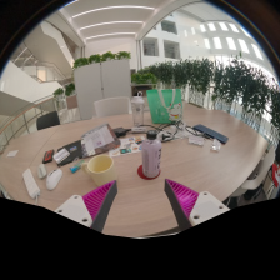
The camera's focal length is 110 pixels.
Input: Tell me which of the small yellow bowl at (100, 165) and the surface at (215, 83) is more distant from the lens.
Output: The surface at (215, 83)
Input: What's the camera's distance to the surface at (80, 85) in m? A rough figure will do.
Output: Roughly 2.45m
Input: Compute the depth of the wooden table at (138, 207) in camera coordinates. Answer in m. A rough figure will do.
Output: Roughly 0.29m
